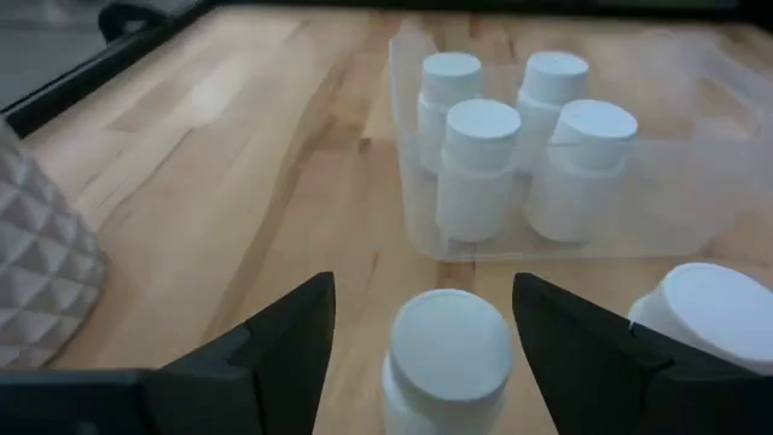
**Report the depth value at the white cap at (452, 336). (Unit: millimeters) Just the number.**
121

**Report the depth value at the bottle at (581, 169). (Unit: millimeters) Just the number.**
191

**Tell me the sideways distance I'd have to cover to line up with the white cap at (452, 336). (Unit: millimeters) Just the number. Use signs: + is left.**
-9

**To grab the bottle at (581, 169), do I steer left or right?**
right

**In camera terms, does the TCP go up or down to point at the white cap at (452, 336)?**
down

